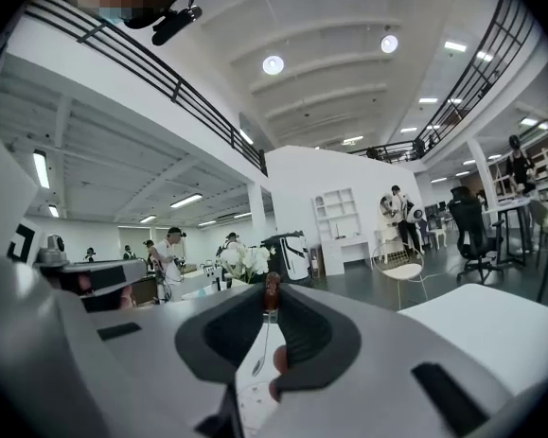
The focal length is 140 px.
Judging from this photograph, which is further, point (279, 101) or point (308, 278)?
point (279, 101)

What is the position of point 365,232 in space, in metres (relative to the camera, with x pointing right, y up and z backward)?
(2.313, -0.345, -3.262)

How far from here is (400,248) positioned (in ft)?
9.337

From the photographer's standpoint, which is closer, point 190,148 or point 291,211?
point 190,148

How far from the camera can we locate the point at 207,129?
2018 millimetres

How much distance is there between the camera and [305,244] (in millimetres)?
3464

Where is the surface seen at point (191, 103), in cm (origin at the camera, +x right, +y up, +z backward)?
(-144.2, 202.0, -186.8)

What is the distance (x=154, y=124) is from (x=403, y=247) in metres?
4.924

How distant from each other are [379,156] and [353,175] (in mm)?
3086

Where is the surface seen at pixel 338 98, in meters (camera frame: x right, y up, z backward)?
(2.932, 5.394, -4.958)

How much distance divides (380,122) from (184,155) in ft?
32.242

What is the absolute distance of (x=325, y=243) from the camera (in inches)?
122.71

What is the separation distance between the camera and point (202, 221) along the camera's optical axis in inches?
267.03

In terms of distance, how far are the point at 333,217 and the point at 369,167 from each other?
173.5cm

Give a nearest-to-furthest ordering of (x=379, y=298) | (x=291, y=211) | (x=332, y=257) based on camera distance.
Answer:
(x=379, y=298) < (x=332, y=257) < (x=291, y=211)

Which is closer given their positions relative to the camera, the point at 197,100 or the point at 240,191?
the point at 197,100

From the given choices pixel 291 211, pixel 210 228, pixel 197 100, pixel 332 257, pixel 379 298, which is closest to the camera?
pixel 379 298

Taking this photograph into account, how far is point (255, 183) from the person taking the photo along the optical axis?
3.428m

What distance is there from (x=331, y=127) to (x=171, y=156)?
7999 mm

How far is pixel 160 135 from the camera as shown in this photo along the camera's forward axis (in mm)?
1278

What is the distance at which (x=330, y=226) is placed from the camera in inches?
137.38

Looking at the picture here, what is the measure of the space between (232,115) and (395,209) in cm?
477.4

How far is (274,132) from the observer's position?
6.808 meters
